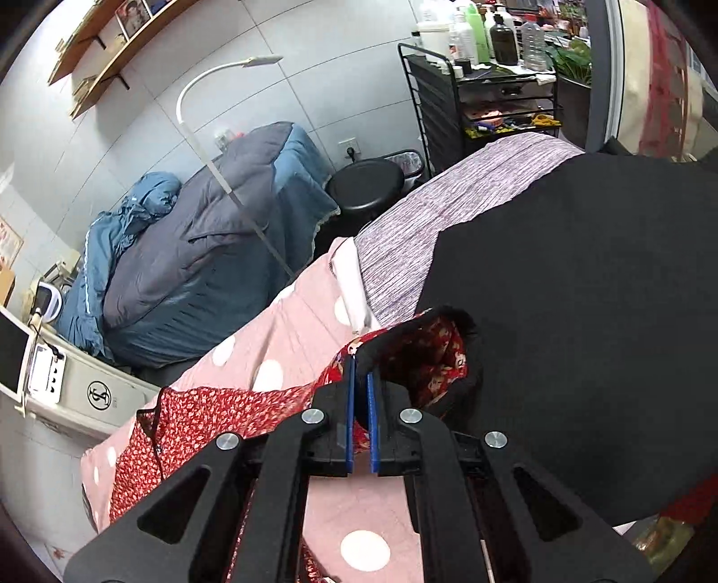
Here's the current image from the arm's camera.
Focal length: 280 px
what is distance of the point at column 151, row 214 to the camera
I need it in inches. 41.5
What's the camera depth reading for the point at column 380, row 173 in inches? 38.6
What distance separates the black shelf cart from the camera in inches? 27.0
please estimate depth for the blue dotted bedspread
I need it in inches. not in the image
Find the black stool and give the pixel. column 364, row 184
